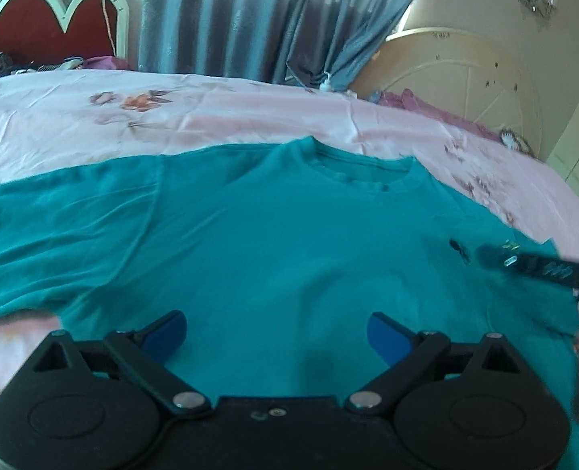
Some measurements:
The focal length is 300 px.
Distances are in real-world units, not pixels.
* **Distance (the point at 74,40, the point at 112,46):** 9.9 inches
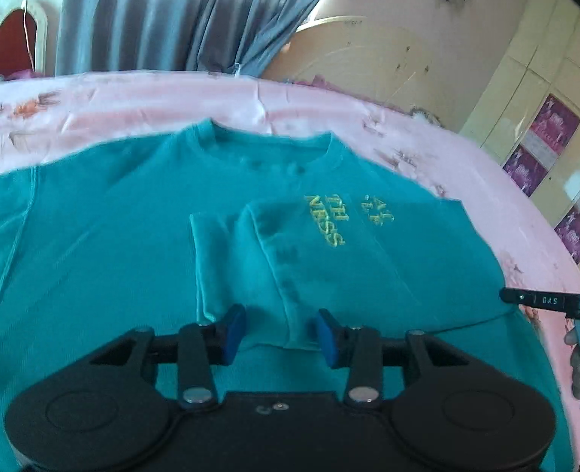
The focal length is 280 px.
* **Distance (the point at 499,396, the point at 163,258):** 6.8 inches
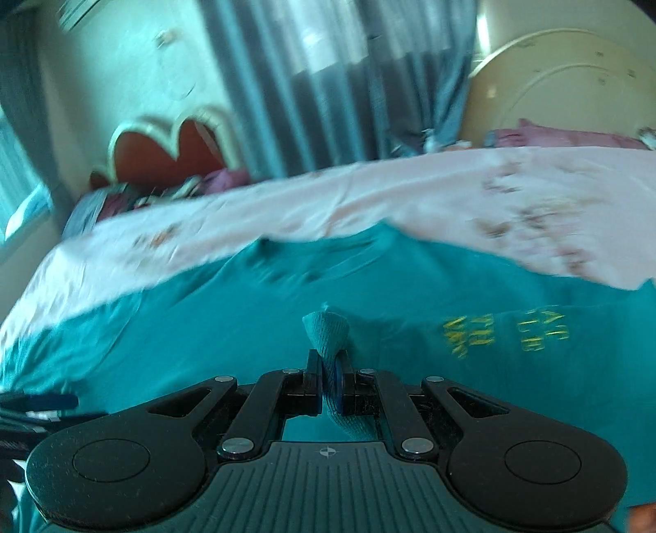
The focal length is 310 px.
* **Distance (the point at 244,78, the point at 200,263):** 53.6 inches
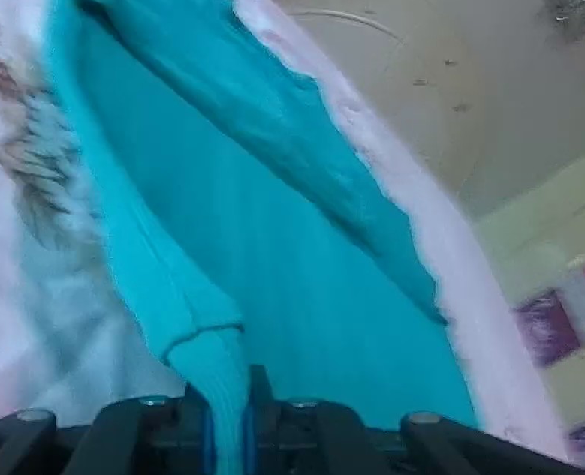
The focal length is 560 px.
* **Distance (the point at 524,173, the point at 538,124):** 14.6 inches
